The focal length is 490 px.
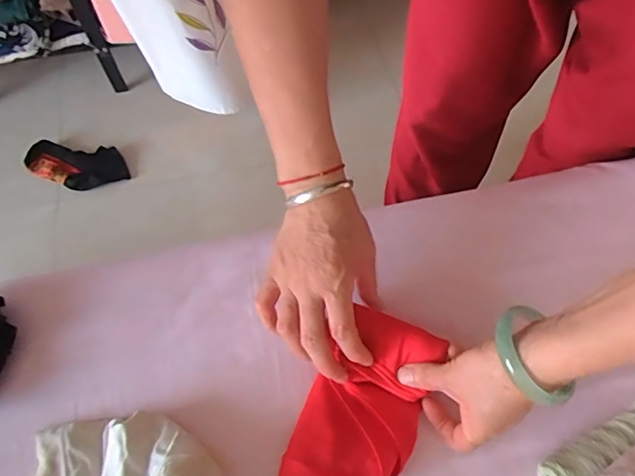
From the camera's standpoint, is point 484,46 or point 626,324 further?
point 484,46

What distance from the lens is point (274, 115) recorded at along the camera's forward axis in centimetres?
35.9

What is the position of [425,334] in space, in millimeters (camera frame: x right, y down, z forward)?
(88, 78, 399)

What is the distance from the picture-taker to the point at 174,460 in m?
0.362

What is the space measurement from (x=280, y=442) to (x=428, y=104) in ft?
1.343

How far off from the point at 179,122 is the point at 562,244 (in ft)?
2.936

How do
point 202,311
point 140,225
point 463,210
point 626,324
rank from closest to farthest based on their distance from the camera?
1. point 626,324
2. point 202,311
3. point 463,210
4. point 140,225

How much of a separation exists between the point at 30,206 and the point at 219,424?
1.118 metres

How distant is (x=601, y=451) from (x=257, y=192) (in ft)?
2.780

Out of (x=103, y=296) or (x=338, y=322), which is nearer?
(x=338, y=322)

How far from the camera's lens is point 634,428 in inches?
14.78

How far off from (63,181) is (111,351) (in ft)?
2.440

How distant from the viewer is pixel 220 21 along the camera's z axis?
87.4cm

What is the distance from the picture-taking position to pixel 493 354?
317 millimetres

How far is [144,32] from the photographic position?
2.891 ft

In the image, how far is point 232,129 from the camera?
3.729 ft

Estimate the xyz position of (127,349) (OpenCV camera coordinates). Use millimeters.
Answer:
(-165, 97, 435)

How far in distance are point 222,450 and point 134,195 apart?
0.786 m

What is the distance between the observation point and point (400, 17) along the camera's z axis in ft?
4.097

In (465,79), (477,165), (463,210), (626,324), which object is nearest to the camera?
(626,324)

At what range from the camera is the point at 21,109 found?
1.201 m

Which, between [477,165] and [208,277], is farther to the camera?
[477,165]

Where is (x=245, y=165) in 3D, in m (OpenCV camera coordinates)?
(-0.161, -0.163, 1.118)
